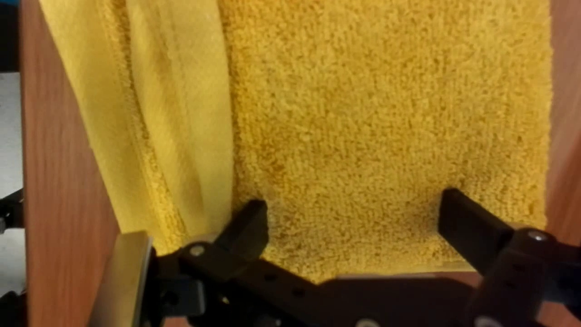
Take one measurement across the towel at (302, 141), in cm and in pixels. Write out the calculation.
Physical size ≈ 19.5 cm
Edge pixels: (89, 141), (549, 141)
Apparent size = 549 - 89 = 460 px
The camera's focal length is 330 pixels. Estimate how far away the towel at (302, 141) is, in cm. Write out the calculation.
Distance = focal length · physical size / apparent size = 330 · 19.5 / 460 = 14.0 cm
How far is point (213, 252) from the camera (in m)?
0.103
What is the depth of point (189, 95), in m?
0.132
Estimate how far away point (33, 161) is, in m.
0.144
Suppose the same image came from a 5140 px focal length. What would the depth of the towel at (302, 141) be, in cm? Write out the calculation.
Distance = focal length · physical size / apparent size = 5140 · 19.5 / 460 = 217.9 cm
